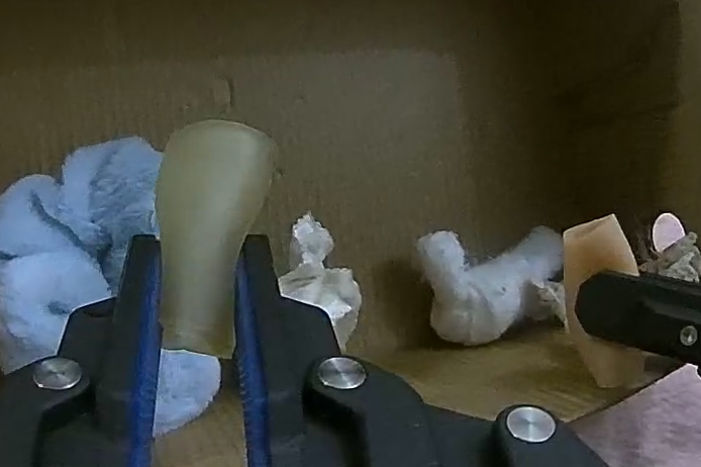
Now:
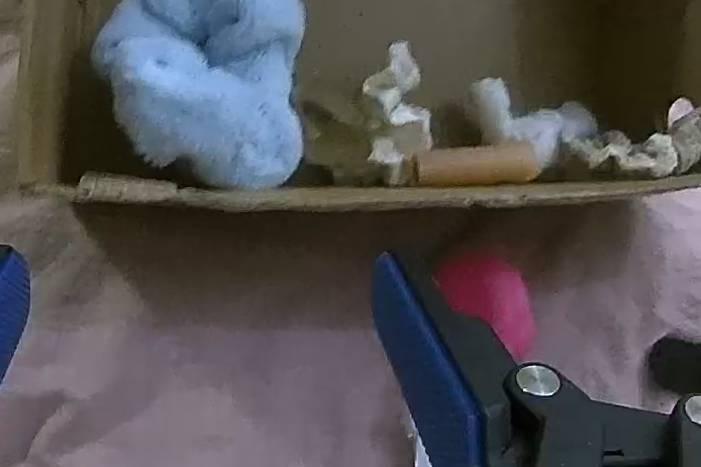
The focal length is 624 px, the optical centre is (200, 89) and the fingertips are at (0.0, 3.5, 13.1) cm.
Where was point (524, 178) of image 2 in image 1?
[485, 340]
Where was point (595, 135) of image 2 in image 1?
[567, 274]
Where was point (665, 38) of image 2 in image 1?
[646, 139]
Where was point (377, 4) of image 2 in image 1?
[300, 152]
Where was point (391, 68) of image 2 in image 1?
[304, 261]
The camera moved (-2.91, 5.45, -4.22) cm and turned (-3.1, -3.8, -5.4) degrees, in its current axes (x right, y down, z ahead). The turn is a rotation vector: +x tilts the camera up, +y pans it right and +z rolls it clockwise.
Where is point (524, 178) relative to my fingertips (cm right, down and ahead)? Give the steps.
In image 1: (485, 340)
Lens distortion: too large to triangulate
Estimated depth: about 23.0 cm
Right of the camera: about 13.3 cm
Down from the camera: about 3.7 cm
Offset = (right, down, depth) - fingertips = (13.3, 3.7, 23.0) - (0.0, 3.5, 13.1) = (13.3, 0.2, 9.9) cm
Is that point where the fingertips would close? no
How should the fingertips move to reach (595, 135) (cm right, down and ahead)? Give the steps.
In image 1: (567, 274)
Lens distortion: too large to triangulate
Estimated depth: about 25.5 cm
Right of the camera: about 18.9 cm
Down from the camera: about 2.2 cm
Offset = (right, down, depth) - fingertips = (18.9, 2.2, 25.5) - (0.0, 3.5, 13.1) = (18.9, -1.3, 12.4) cm
Is that point where the fingertips would close? no
